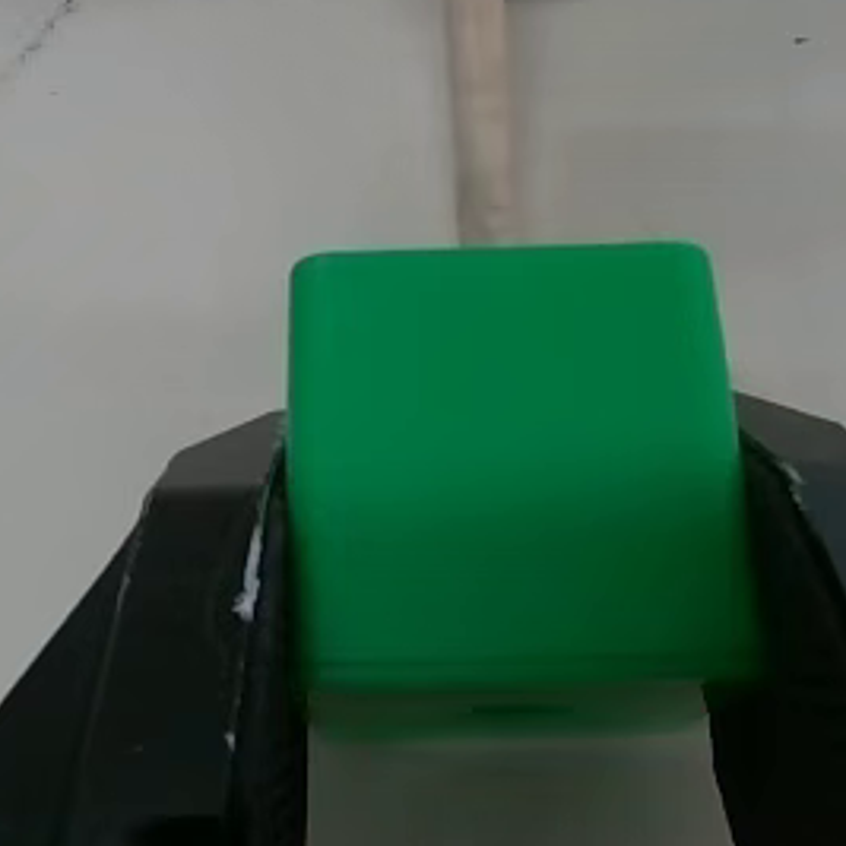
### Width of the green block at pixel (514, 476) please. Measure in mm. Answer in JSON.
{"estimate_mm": 27}

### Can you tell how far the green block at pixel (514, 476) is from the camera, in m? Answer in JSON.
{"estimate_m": 0.08}

